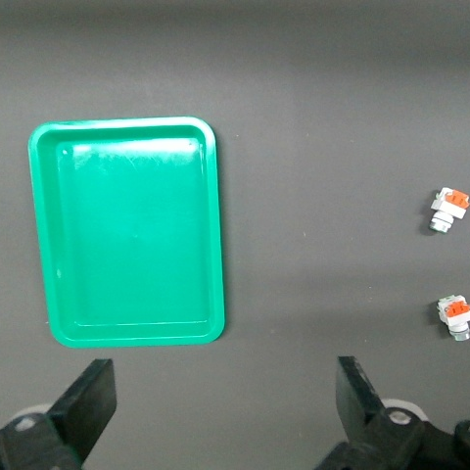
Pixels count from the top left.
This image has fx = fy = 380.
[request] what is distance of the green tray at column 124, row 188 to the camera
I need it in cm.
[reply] ~56.2cm
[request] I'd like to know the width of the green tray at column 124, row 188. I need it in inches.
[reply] ~10.4in
